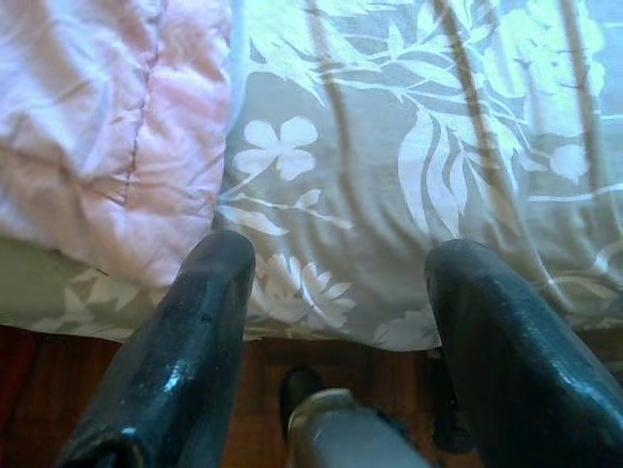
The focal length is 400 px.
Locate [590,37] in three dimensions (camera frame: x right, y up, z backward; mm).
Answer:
(218, 153, -301)

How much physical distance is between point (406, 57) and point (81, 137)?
0.697 ft

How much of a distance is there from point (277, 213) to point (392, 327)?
0.14 m

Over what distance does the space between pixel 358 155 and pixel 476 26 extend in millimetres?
140

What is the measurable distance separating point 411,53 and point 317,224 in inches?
5.44

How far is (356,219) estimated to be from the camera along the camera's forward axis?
25.7cm

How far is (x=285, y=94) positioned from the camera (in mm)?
254

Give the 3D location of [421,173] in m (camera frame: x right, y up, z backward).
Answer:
(0.072, 0.040, -0.258)

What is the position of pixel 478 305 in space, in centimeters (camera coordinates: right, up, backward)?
(3.2, -1.4, -7.4)

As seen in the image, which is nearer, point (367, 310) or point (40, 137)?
point (40, 137)

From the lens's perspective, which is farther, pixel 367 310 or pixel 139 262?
pixel 367 310

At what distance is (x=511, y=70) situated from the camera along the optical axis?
285 millimetres

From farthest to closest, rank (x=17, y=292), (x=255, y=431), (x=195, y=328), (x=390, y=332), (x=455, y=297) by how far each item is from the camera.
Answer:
1. (x=255, y=431)
2. (x=390, y=332)
3. (x=17, y=292)
4. (x=455, y=297)
5. (x=195, y=328)

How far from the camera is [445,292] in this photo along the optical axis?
9.0 cm

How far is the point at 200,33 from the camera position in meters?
0.24

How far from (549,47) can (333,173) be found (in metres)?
0.20

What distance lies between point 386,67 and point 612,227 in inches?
7.92

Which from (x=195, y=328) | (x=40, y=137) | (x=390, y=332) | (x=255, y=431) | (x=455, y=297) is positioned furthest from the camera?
(x=255, y=431)

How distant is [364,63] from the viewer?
0.27 m

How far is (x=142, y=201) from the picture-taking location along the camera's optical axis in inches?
8.65

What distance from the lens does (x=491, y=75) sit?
0.28m

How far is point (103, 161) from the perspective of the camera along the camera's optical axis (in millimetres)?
216

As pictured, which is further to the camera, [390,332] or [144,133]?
[390,332]
